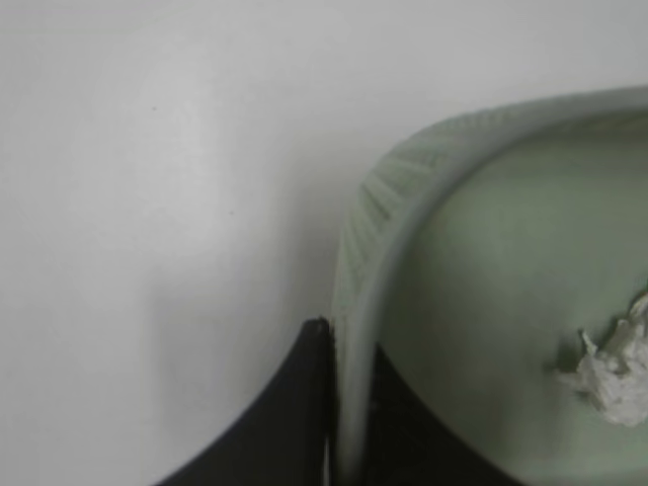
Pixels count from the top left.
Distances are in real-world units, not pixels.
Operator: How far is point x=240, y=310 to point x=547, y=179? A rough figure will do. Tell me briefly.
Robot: Approximately 119 mm.
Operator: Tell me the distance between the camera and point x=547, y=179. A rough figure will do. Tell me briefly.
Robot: Maybe 156 mm.
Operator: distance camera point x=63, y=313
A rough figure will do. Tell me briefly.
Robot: 186 mm.
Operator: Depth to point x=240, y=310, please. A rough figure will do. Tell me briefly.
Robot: Roughly 195 mm from the viewpoint.
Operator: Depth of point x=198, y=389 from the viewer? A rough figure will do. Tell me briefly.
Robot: Close to 198 mm.
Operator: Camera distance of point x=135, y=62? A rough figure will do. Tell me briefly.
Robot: 176 mm from the camera.
